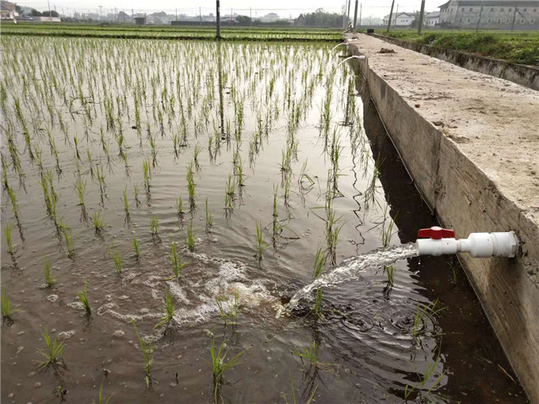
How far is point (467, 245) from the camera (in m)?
1.483
